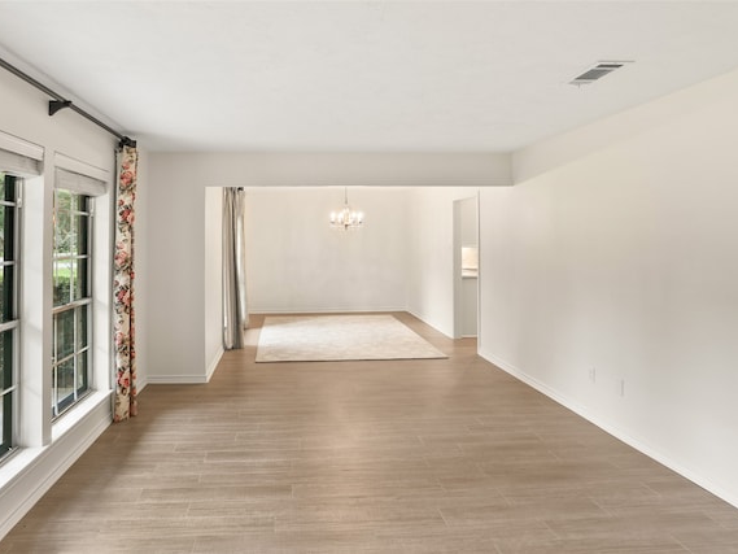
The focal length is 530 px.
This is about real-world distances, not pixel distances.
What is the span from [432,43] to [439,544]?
2.45 meters

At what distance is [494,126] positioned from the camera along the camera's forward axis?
179 inches

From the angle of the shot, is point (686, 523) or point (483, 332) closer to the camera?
point (686, 523)

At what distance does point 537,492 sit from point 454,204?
18.4 feet

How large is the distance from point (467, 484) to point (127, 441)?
8.17ft

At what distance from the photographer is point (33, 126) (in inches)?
119

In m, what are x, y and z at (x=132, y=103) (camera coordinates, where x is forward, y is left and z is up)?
(3.65, 1.62, 1.20)

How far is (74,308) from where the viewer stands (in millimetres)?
4030

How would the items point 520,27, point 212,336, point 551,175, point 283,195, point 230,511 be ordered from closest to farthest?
point 520,27 < point 230,511 < point 551,175 < point 212,336 < point 283,195

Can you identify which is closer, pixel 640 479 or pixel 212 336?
pixel 640 479

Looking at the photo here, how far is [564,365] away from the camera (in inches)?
195

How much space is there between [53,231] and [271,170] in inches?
98.8

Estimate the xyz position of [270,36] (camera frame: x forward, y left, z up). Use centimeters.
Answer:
(252, 47, 114)

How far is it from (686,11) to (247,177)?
4190 millimetres

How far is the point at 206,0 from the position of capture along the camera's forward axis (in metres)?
2.14

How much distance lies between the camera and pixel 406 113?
4006mm

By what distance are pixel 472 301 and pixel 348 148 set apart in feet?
13.6

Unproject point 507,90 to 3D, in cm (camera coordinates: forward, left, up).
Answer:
(347, -90, 121)

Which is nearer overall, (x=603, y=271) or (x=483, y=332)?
(x=603, y=271)

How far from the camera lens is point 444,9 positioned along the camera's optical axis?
2.25 meters

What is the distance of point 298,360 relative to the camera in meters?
6.84

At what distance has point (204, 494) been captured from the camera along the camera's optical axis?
10.2ft

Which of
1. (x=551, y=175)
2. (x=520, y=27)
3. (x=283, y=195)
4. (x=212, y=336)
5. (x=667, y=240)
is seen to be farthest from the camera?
(x=283, y=195)
